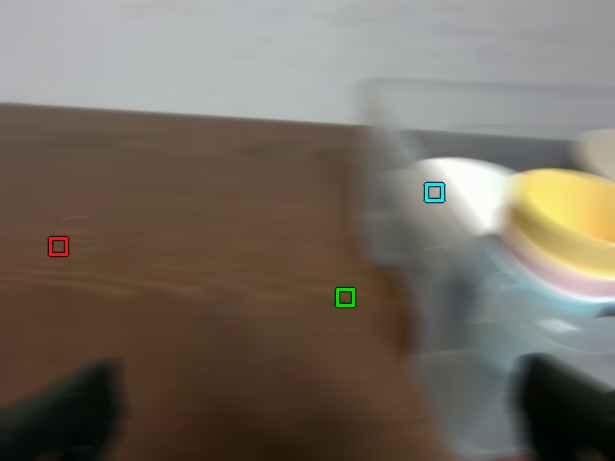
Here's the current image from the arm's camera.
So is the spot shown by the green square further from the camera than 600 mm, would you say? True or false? False.
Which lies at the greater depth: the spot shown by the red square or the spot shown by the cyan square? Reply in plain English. Of the spot shown by the red square and the spot shown by the cyan square, the more distant from the viewpoint is the spot shown by the red square.
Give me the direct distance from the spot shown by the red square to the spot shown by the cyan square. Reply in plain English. The spot shown by the red square and the spot shown by the cyan square are 313 mm apart.
